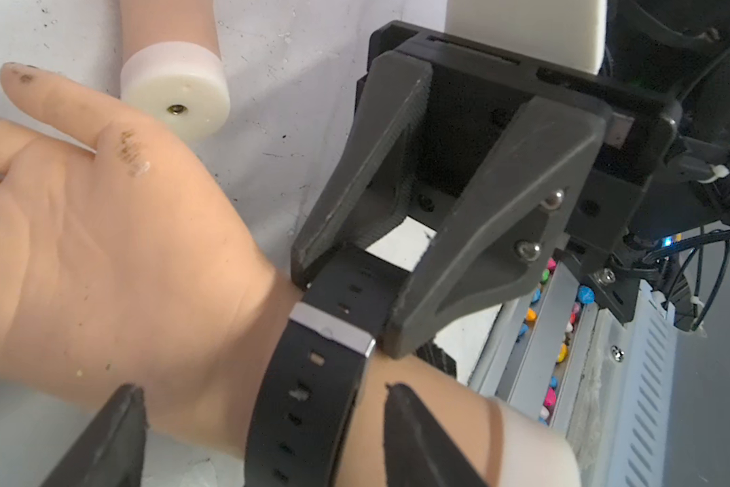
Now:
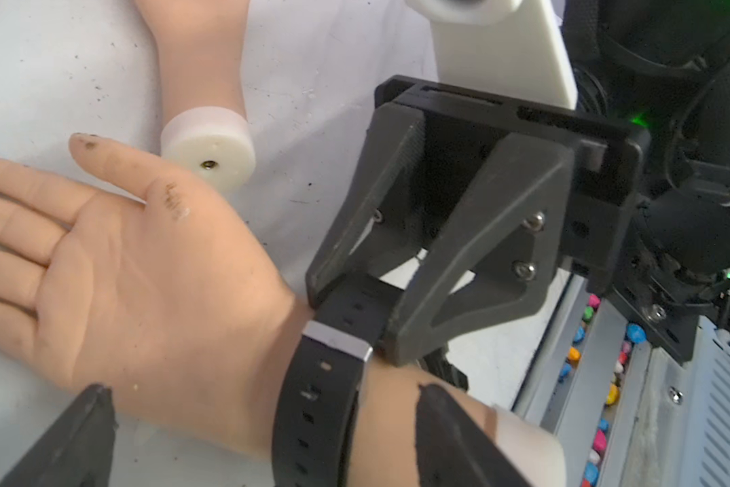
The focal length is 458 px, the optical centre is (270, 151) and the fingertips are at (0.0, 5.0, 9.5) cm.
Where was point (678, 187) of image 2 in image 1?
[665, 163]
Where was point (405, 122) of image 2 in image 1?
[411, 75]
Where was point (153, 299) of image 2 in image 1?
[103, 268]
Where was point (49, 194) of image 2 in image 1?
out of view
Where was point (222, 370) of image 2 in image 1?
[186, 356]
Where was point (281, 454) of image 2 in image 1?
[257, 457]
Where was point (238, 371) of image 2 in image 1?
[206, 357]
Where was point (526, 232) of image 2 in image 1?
[542, 211]
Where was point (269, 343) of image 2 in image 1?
[245, 325]
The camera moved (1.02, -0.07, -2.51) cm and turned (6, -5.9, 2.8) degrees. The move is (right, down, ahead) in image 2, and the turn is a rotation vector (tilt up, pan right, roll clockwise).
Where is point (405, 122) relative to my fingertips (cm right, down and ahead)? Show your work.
In image 1: (411, 75)
Lens distortion: small
Without the rotation = (411, 75) rotated by (-6, 5.9, -2.8) degrees = (459, 114)
Disparity in x = 459 - 405 = 54 px
Pixels from centre = 459 - 270 = 189 px
Depth = (focal length · move right - pixels from centre · move ahead) / disparity = (458 · 1.02 - 189 · (-2.51)) / 54 = (467.16 - (-474.39)) / 54 = 941.55 / 54 = 17.4 cm
Right of the camera = (x - centre x) · depth / focal length = (405 - 270) · 17.4 / 458 = 5.1 cm
Down from the camera = (y - centre y) · depth / focal length = (122 - 151) · 17.4 / 458 = -1.1 cm
Offset = (right, down, depth) - fingertips = (5.1, -1.1, 17.4) - (0.0, 5.0, 9.5) = (5.1, -6.1, 7.9) cm
Between the fingers? no
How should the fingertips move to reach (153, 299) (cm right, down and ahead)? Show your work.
In image 1: (103, 268)
Lens distortion: small, but non-square pixels can throw off triangulation
Depth ≈ 16.5 cm
Right of the camera ≈ -4.2 cm
Down from the camera ≈ 5.0 cm
Offset = (right, down, depth) - fingertips = (-4.2, 5.0, 16.5) - (0.0, 5.0, 9.5) = (-4.2, 0.0, 7.0) cm
Between the fingers? no
